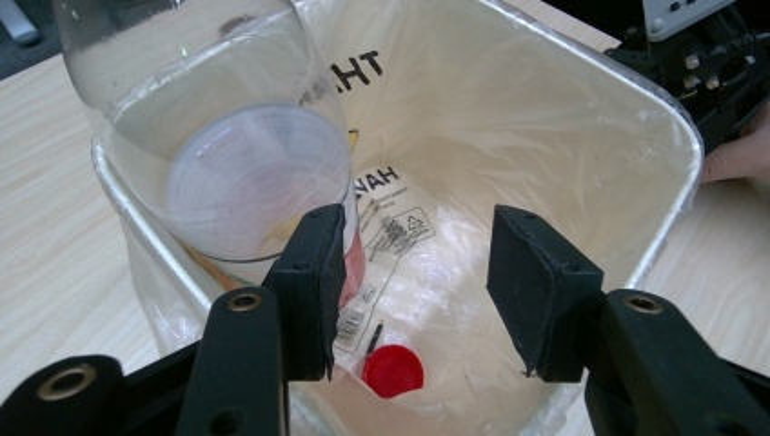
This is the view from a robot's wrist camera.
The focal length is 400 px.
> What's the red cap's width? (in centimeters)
3.1 cm
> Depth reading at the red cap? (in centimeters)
21.7 cm
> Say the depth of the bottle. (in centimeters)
8.9 cm
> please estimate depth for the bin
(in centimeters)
13.6 cm
